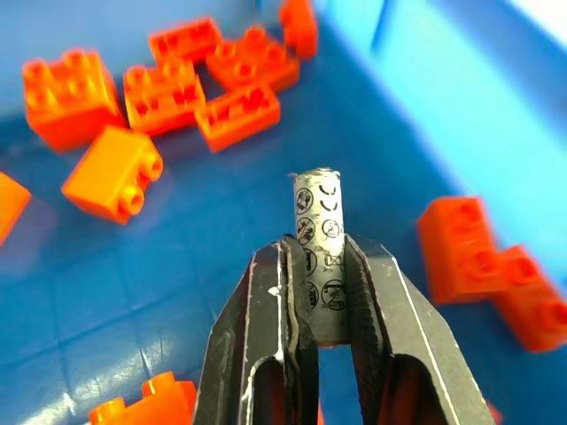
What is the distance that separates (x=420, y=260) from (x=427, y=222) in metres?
0.014

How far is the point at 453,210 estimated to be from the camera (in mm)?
114

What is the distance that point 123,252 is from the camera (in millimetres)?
134

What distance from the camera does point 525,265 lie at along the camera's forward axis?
4.41 inches

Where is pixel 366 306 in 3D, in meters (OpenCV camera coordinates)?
(0.017, 0.018, 0.068)

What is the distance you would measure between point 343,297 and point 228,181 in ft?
0.253

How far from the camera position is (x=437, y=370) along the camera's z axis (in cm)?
5.5

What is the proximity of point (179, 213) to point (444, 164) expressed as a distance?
10.8cm

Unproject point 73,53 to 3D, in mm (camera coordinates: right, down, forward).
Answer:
(-88, -68, 148)

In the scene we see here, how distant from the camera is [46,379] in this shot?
11.6 centimetres

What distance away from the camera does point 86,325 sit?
0.123 metres

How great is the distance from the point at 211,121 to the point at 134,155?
34 mm

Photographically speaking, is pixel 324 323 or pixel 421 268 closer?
pixel 324 323

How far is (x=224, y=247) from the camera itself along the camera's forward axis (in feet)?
0.438

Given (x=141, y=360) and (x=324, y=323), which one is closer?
(x=324, y=323)

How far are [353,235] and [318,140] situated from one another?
2.68 inches

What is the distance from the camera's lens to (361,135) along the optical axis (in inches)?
5.92

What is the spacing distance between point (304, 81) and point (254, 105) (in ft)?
0.101

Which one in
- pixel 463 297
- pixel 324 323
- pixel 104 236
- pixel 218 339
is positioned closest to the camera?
pixel 218 339

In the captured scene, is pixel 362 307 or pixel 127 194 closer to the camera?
pixel 362 307

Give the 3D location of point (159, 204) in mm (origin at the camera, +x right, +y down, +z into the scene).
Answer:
(-48, -3, 141)

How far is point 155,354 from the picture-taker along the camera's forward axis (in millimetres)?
118

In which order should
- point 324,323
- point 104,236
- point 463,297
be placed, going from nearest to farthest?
point 324,323 < point 463,297 < point 104,236
